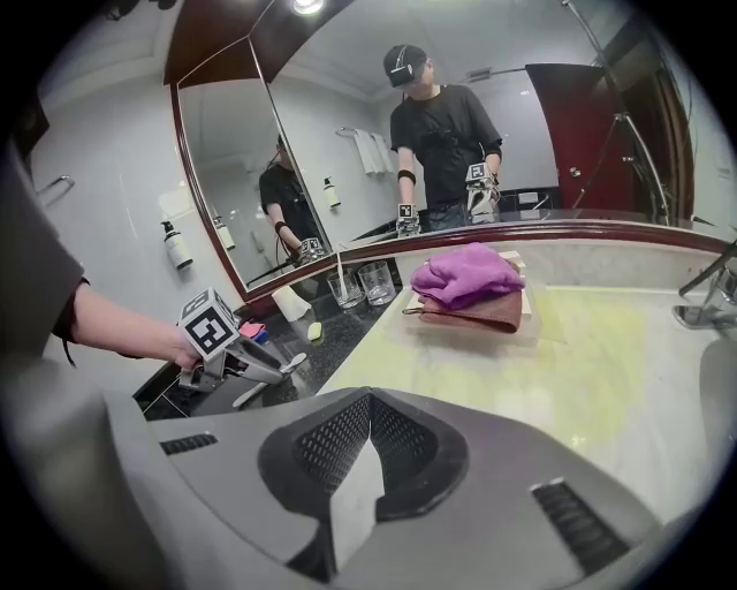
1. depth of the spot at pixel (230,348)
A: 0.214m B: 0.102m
A
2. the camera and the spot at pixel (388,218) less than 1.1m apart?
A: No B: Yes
A
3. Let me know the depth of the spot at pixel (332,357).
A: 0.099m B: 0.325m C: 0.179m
B
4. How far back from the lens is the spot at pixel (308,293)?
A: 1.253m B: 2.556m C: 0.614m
C
